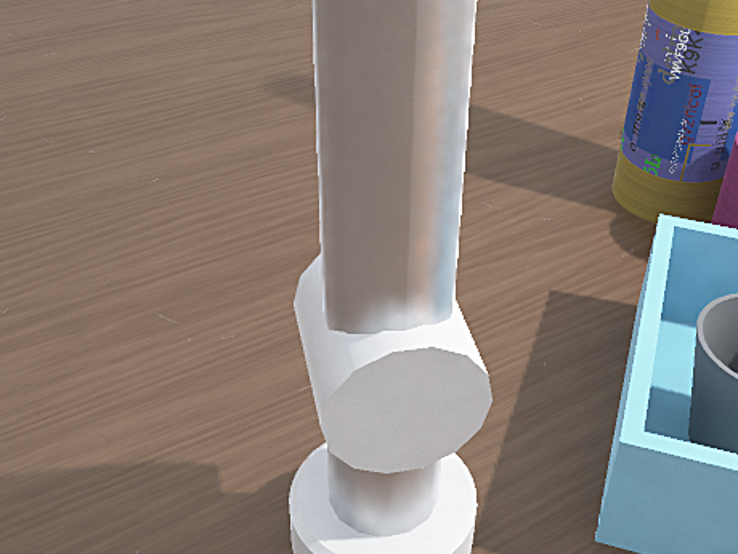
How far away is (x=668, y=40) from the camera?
2.038 feet

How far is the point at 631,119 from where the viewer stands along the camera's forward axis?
681 millimetres

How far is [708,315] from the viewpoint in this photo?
49.4 cm

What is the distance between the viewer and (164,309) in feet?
2.02

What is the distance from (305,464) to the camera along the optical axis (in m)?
0.47

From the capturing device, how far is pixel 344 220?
33.1 cm

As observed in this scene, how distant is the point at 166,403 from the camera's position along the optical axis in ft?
1.80

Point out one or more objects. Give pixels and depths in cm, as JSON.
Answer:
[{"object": "bottle", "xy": [713, 7], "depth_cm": 59.1}]

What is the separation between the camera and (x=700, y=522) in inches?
17.29

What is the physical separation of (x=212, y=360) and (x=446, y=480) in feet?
0.61

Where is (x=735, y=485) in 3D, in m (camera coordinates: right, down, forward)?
(0.168, 0.096, 0.418)

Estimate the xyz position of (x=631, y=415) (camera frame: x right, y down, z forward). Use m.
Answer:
(0.126, 0.066, 0.439)
